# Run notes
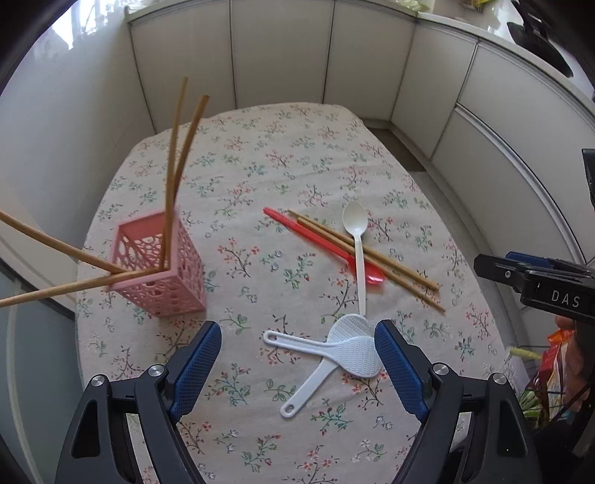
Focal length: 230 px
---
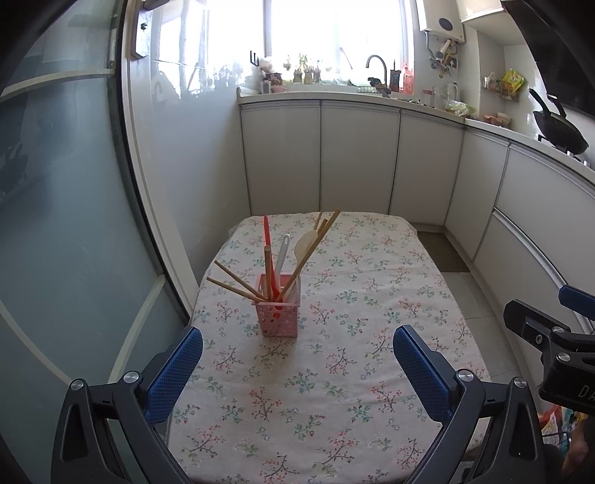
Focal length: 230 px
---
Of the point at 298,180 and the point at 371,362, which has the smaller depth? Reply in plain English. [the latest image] The point at 371,362 is nearer.
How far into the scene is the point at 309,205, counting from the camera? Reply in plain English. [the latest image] About 125.0 centimetres.
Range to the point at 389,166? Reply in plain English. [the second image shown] Its depth is about 106.6 centimetres.
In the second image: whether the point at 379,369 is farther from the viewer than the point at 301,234 no
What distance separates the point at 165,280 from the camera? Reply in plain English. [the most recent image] 36.9 centimetres from the camera.
